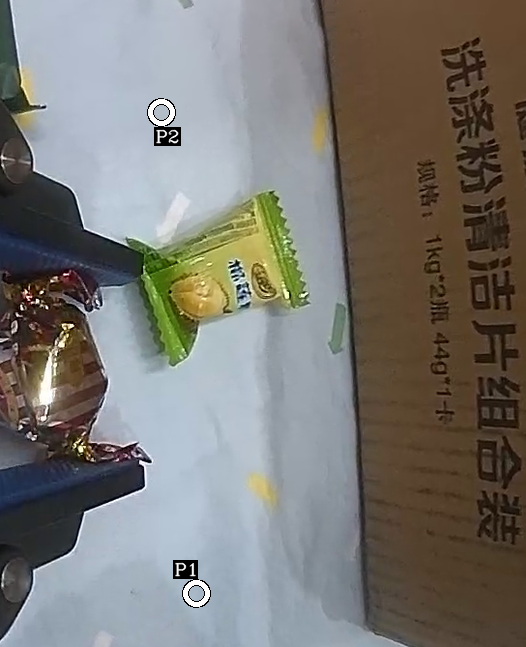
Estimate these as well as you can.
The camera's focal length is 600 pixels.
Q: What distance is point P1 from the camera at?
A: 14.2 cm.
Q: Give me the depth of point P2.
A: 14.6 cm.
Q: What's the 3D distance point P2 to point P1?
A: 12.4 cm.
